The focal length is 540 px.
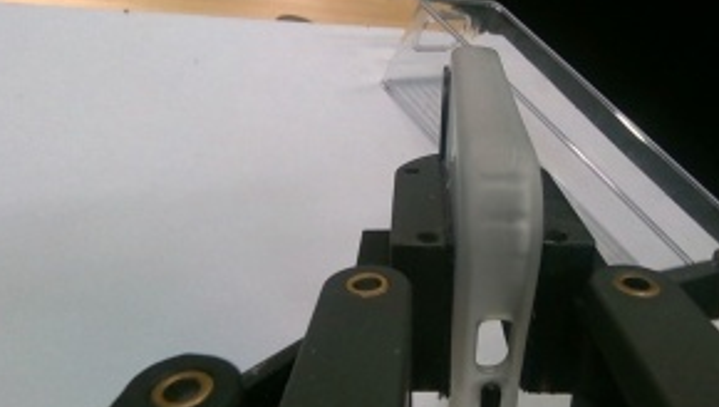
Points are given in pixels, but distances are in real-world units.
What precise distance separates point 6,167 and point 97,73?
0.083 meters

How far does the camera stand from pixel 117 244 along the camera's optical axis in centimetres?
23.8

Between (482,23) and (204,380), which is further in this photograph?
(482,23)

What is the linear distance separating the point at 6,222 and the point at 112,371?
0.255 feet

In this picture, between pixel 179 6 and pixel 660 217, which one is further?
pixel 179 6

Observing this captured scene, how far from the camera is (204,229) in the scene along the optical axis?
0.260m

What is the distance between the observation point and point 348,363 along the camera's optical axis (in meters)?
0.061

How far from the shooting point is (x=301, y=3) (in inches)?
19.70

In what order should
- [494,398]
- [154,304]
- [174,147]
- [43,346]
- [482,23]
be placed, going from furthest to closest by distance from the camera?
1. [482,23]
2. [174,147]
3. [154,304]
4. [43,346]
5. [494,398]

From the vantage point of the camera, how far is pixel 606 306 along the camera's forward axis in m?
0.069

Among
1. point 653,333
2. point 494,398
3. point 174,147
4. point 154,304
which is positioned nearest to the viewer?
point 653,333

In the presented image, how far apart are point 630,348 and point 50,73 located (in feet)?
1.017

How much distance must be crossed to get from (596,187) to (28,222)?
0.356 metres

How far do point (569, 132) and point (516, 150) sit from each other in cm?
32.1

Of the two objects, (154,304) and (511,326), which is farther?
(154,304)

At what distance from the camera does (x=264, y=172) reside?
30.1 cm

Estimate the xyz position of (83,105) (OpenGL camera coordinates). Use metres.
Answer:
(-0.138, 0.050, -0.285)

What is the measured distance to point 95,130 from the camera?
0.909ft

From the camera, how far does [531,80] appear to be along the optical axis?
1.331 feet

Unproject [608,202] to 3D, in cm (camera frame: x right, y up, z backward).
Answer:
(18.8, 0.1, -39.0)

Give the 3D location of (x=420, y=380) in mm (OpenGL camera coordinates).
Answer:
(10, -29, -89)

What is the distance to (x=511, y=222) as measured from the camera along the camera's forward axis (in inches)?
2.95
